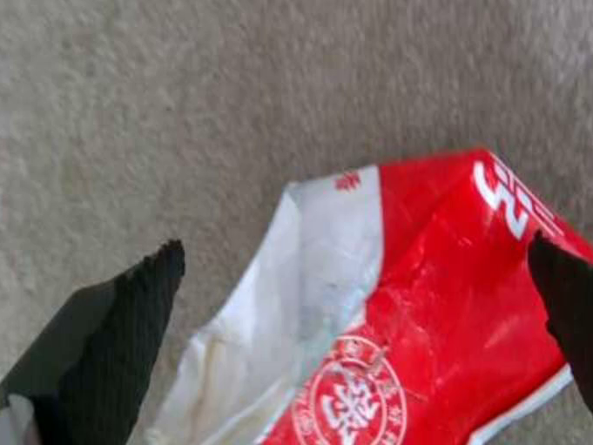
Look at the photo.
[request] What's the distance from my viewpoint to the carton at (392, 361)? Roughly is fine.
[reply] 0.13 m
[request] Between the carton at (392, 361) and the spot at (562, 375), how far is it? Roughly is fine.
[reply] 0.05 m
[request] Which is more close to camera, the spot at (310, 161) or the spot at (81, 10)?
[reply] the spot at (310, 161)
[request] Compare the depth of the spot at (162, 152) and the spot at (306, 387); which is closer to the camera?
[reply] the spot at (306, 387)
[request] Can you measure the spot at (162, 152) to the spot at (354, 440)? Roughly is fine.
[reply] 0.12 m
